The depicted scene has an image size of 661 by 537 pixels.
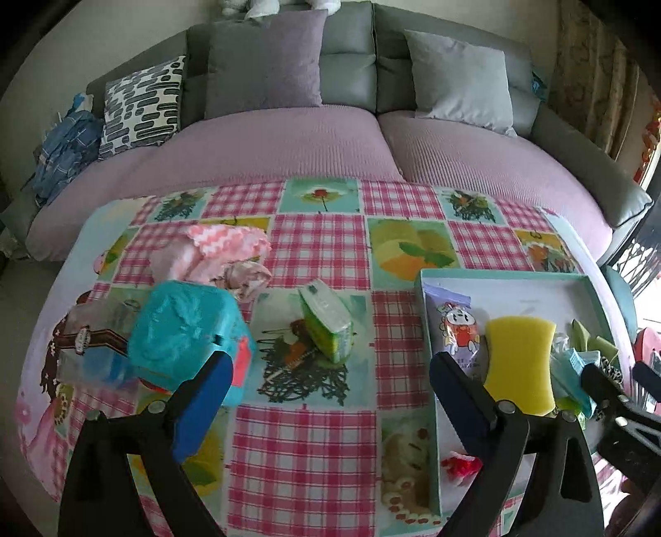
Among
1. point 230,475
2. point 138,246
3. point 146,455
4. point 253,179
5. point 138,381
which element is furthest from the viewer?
point 253,179

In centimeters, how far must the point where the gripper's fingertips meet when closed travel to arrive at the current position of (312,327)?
8.1

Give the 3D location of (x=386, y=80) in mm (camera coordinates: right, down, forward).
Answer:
(212, -754, 698)

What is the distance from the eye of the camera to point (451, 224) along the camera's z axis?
1.107 ft

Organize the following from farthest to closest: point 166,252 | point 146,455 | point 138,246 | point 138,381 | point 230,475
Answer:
point 138,246
point 166,252
point 138,381
point 230,475
point 146,455

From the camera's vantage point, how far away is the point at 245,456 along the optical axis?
0.17 m

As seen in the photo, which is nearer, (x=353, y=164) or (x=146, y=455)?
(x=146, y=455)

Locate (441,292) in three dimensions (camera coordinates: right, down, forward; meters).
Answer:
(0.108, 0.008, 0.227)

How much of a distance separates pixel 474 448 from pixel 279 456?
171 mm

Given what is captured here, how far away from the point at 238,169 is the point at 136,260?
26.6 centimetres

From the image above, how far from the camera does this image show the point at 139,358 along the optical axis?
136mm

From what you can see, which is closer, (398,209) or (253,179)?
(398,209)

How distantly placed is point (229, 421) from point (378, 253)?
0.809 ft

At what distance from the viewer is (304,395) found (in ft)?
0.69

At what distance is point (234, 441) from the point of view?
0.18m

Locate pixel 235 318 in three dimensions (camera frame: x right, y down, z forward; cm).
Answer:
(-6.6, 2.4, 17.0)

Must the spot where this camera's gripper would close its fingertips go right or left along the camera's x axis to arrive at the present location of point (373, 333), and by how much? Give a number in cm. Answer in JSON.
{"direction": "right", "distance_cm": 4.4}

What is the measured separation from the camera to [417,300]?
253 mm

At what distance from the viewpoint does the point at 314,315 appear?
187 mm

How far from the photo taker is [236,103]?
651 mm

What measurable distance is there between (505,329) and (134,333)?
0.32 meters

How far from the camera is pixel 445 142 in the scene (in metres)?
0.54

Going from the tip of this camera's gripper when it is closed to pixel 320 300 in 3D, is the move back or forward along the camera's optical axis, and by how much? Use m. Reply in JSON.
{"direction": "forward", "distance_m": 0.059}

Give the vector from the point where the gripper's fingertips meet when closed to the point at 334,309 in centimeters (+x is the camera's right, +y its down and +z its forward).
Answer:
(0.4, -1.6, 5.4)

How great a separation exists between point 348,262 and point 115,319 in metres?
0.32

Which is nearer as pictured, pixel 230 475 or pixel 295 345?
pixel 230 475

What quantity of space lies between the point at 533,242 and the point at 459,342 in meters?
0.28
